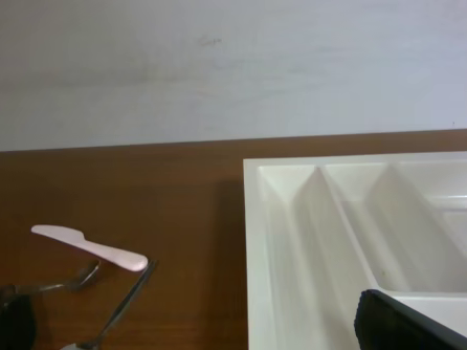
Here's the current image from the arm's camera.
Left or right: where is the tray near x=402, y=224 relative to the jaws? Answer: Right
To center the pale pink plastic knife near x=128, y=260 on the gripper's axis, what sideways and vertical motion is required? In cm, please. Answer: Left by 7 cm / down by 15 cm
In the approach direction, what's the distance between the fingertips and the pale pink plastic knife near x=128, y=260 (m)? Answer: About 0.22 m
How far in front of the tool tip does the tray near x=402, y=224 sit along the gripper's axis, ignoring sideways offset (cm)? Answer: About 23 cm
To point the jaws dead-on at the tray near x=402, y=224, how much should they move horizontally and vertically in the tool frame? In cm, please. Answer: Right by 22 cm / down by 12 cm
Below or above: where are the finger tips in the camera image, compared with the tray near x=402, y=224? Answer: Below
